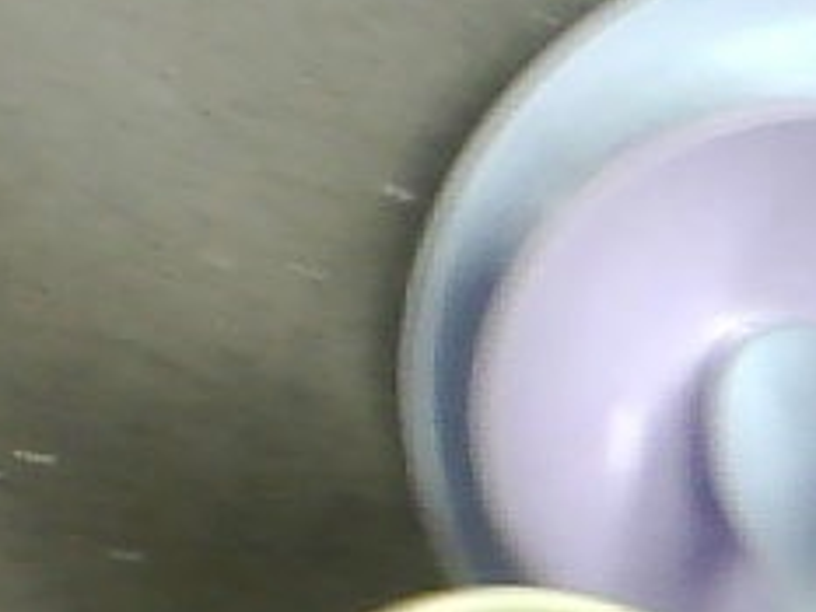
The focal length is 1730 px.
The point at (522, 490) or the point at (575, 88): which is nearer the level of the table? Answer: the point at (575, 88)
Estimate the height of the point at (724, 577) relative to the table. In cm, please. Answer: 1.9 cm
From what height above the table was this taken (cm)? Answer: 37.6 cm
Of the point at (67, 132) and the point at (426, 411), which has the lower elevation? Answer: the point at (67, 132)
